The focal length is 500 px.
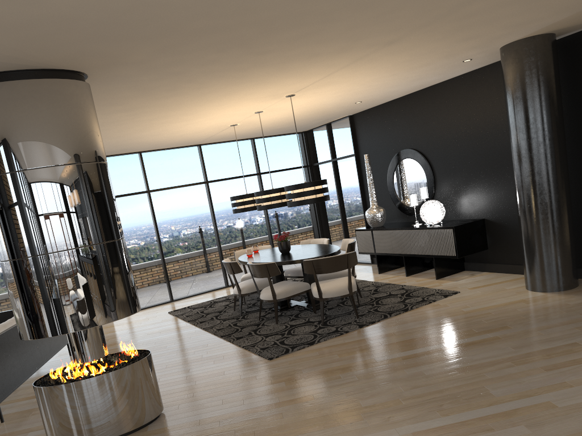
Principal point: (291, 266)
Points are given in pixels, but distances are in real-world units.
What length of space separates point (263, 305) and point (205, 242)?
257cm

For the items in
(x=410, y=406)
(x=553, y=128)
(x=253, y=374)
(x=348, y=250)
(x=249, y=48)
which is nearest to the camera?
(x=410, y=406)

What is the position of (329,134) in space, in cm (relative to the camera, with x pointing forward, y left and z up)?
(960, -73, 252)

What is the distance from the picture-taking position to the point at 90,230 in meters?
3.66

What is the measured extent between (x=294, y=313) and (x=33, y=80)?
4172mm

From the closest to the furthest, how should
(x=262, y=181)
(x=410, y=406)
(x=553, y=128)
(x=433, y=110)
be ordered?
1. (x=410, y=406)
2. (x=553, y=128)
3. (x=433, y=110)
4. (x=262, y=181)

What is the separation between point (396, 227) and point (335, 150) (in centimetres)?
255

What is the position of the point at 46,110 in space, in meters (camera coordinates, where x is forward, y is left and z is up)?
(3.47, 1.69, 1.07)

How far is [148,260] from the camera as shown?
29.5 feet

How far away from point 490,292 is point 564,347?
2.03 meters

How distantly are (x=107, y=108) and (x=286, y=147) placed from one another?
5.48 metres

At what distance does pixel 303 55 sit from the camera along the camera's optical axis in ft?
14.2

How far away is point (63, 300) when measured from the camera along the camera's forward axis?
142 inches

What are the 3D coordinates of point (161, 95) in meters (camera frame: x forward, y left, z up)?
(4.85, 1.25, 1.65)

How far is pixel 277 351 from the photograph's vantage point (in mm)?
5201

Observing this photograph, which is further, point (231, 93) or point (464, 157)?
point (464, 157)

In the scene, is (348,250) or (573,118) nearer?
(573,118)

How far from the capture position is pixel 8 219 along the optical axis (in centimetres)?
349

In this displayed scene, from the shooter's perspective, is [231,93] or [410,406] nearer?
[410,406]

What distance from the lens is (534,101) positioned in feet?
17.3

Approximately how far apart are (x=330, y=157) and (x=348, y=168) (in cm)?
60

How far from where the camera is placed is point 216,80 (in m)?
4.67

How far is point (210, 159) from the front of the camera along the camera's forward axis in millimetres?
9423
